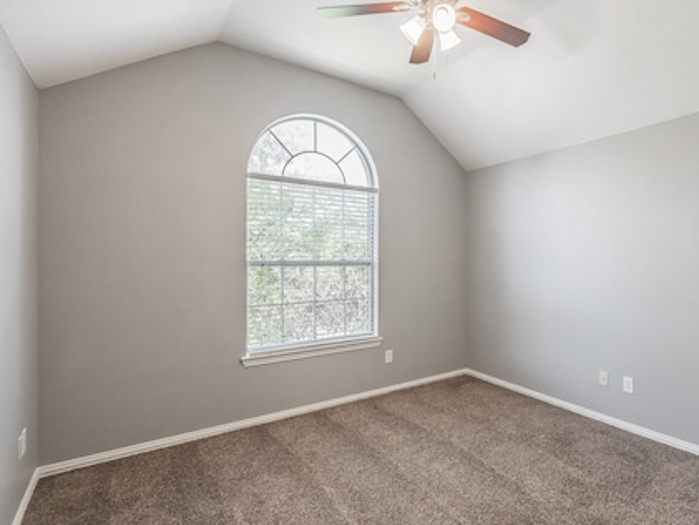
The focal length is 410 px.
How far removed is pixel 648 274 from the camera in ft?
8.77

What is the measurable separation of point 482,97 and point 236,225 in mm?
2269

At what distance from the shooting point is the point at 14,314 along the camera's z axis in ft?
7.66

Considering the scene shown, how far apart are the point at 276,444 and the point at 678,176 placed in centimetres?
336

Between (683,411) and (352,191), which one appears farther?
(352,191)

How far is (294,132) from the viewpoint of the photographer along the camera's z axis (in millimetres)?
3601

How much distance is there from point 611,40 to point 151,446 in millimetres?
4011

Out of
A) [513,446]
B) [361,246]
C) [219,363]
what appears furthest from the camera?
[361,246]

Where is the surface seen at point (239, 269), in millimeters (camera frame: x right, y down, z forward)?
(-781, 57, 3322)

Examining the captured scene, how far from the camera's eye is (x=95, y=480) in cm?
269

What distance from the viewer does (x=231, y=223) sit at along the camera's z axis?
3.29 metres

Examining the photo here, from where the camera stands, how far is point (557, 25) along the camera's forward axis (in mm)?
2435

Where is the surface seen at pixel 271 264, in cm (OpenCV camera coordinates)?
(-58, 2, 348)

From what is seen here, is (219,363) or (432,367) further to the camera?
(432,367)

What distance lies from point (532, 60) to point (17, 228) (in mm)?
3248

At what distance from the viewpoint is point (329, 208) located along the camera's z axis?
12.2 ft

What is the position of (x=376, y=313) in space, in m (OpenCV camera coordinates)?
(0.29, 0.48, 3.88)

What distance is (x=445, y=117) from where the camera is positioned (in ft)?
12.6

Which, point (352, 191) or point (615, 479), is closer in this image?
point (615, 479)

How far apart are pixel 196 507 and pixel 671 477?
8.82 ft

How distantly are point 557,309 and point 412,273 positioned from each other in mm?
1405

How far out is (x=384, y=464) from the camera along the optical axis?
2.60 meters

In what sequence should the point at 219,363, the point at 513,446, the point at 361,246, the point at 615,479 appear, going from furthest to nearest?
1. the point at 361,246
2. the point at 219,363
3. the point at 513,446
4. the point at 615,479
